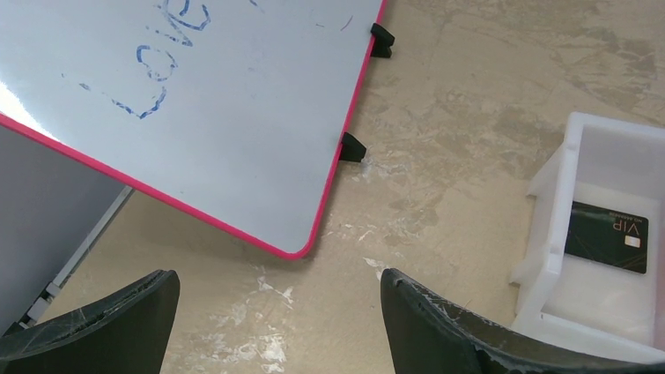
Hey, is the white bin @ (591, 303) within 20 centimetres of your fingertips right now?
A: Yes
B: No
B: No
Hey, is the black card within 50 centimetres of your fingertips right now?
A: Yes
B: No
A: Yes
